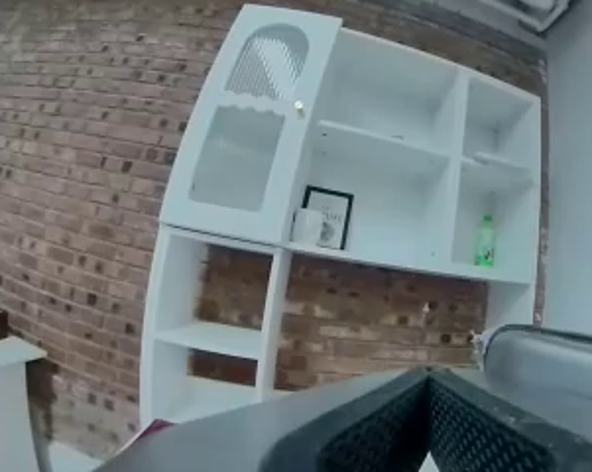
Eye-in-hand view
Say which is nearer to the lens: the surface at (x=329, y=437) or the surface at (x=553, y=189).
surface at (x=329, y=437)
Range to the closed cabinet door located at (x=248, y=132), in centimeters? Digits only.
73.7
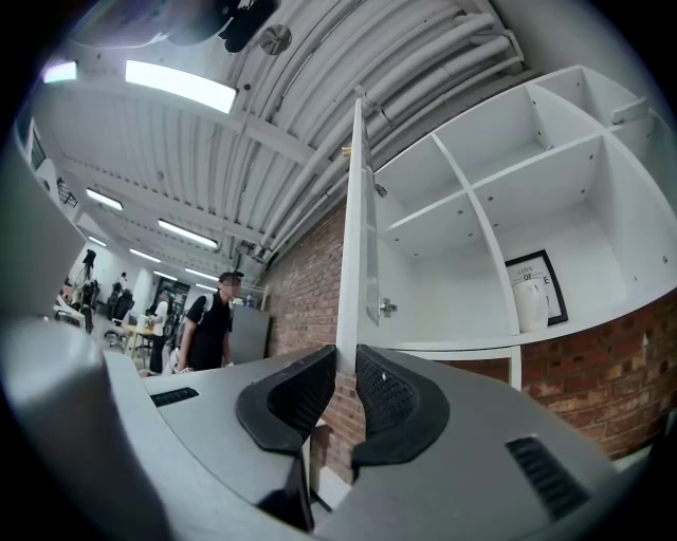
Say which is nearer to the lens: the surface at (x=279, y=268) or the surface at (x=255, y=282).
surface at (x=279, y=268)
Range to the cabinet door located at (x=350, y=244), in centimeters? Digits only.
13.1
